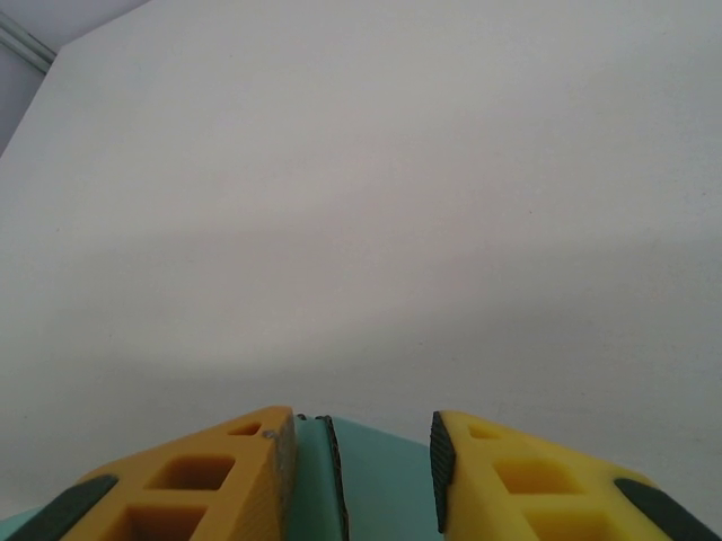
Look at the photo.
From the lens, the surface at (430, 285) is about 21 cm away.
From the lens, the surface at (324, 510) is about 9 cm away.
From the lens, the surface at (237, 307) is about 27 cm away.
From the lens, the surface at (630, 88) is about 20 cm away.
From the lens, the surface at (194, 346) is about 27 cm away.
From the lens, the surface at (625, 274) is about 17 cm away.
